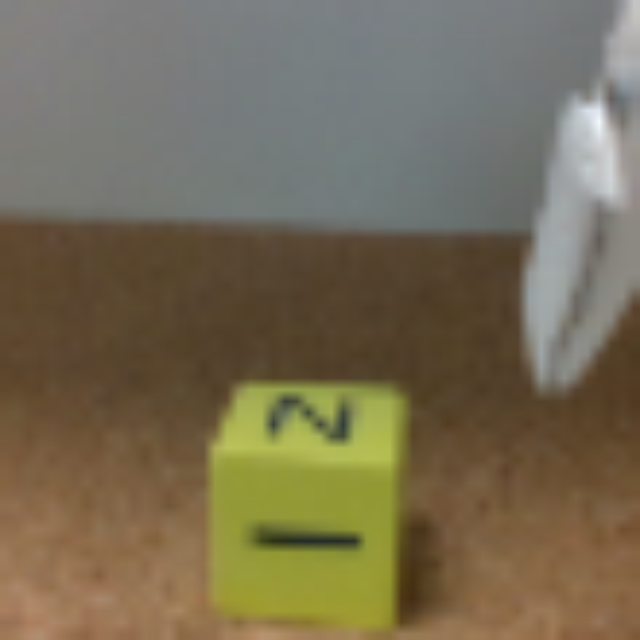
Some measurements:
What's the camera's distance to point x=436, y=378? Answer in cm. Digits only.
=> 34.6
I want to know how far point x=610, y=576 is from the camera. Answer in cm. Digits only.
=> 24.8
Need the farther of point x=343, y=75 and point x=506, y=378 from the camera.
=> point x=343, y=75
